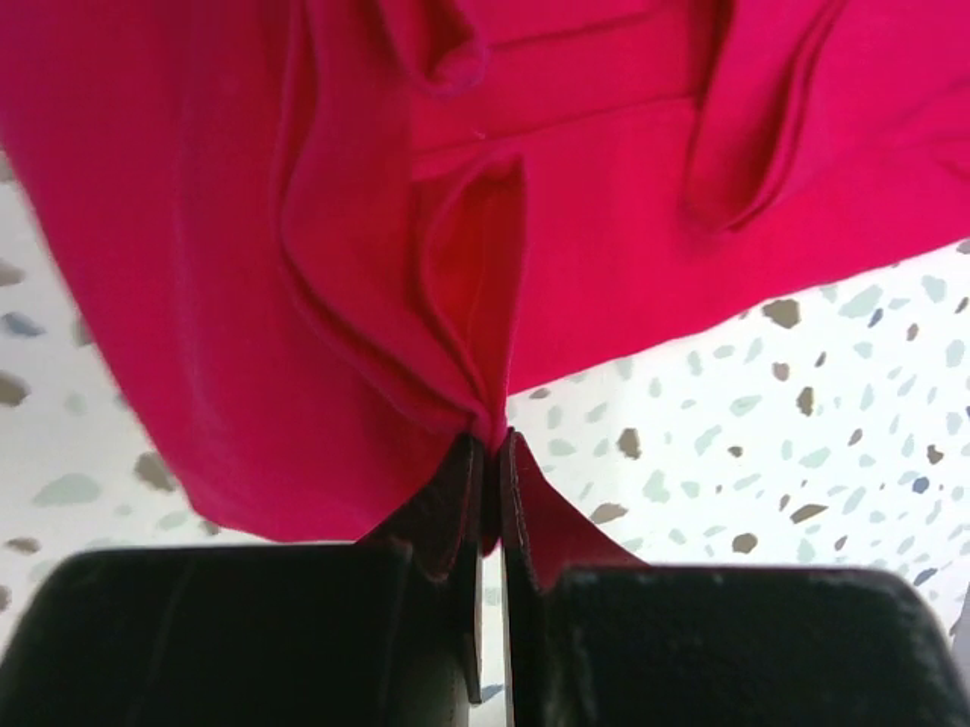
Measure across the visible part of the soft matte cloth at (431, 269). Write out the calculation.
Actual size ≈ 33.3 cm
Edges: (62, 269), (861, 269)
Size in pixels = 861 - 62 = 799 px
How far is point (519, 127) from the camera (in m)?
0.216
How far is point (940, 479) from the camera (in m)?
0.386
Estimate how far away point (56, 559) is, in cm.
22.7
